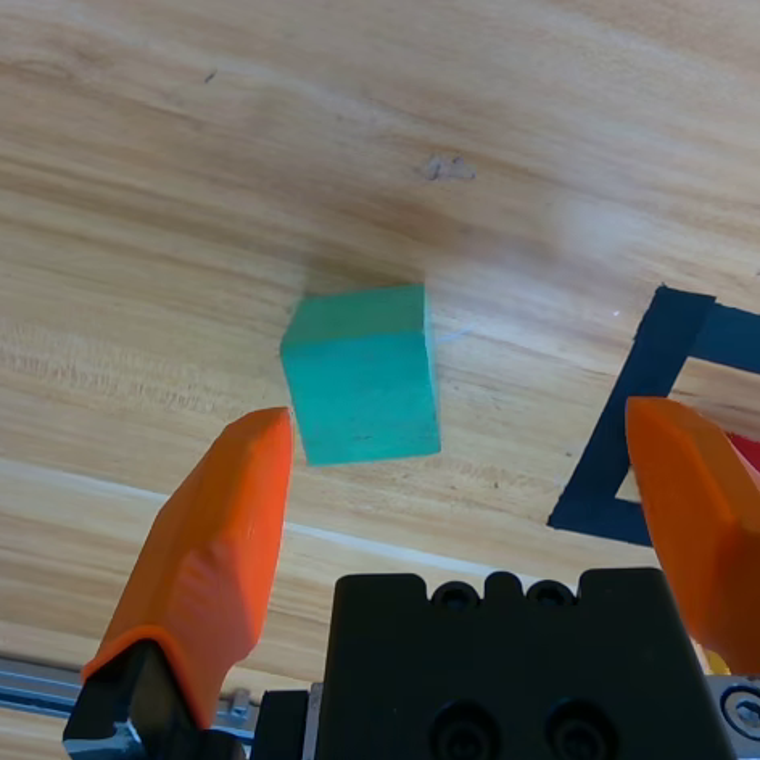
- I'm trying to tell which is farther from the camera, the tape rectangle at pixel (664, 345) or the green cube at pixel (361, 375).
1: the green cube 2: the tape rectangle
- 2: the tape rectangle
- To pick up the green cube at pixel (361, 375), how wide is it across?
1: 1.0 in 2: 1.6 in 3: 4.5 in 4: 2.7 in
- 2: 1.6 in
